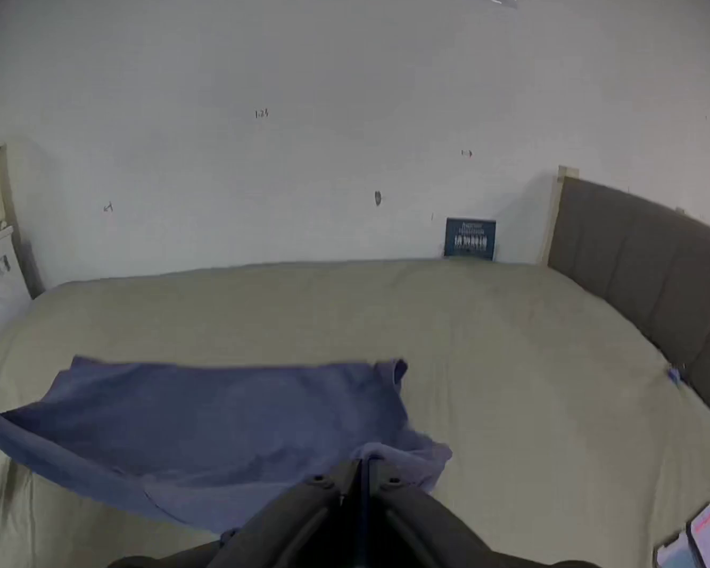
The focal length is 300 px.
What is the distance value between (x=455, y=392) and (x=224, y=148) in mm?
892

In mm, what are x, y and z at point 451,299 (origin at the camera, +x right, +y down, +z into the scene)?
(211, 31, 645)

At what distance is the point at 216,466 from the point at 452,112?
0.992 metres

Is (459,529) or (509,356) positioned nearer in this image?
(459,529)

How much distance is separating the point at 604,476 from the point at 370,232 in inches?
33.64

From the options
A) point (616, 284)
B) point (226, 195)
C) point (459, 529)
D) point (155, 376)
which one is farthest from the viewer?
point (226, 195)

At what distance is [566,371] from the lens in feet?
1.310

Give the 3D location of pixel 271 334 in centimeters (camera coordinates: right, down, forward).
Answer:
(-15.5, 9.0, 54.2)

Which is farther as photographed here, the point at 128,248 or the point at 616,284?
the point at 128,248

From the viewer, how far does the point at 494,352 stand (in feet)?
1.525

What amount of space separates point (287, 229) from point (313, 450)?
0.747 metres

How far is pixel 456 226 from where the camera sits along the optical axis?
3.080ft

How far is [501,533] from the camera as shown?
0.200m

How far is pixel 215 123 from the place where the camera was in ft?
2.580

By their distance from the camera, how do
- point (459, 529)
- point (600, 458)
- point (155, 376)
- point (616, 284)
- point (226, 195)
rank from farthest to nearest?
point (226, 195) > point (616, 284) > point (155, 376) > point (600, 458) > point (459, 529)

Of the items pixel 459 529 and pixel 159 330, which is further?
pixel 159 330

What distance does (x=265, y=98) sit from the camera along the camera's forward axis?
76.6cm

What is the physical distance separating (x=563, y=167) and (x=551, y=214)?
0.168m

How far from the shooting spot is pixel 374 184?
88.8 centimetres

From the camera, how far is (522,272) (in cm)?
79.3

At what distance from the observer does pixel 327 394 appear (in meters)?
0.377

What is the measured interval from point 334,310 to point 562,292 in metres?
0.572

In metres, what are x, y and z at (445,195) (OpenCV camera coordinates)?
(0.277, -0.283, 0.901)
